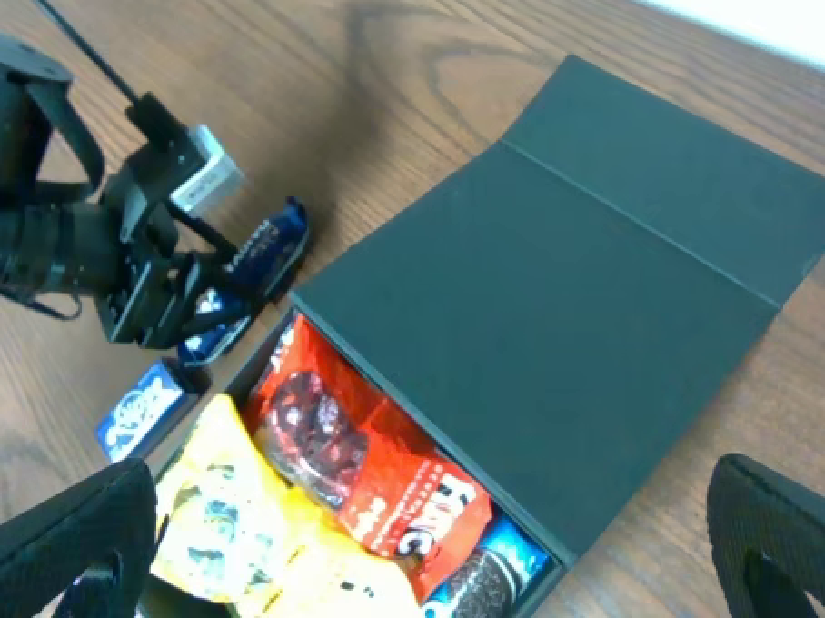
Tapping the yellow packet near (257, 553) on its right side as the camera sees it: will that move the yellow packet near (257, 553) away from the lid near (551, 308)?
Answer:
Yes.
A robot computes the horizontal offset from the yellow packet near (257, 553) to the lid near (551, 308) in image pixels, with x increasing rightward. Is that offset positive or negative?
Answer:
Positive.
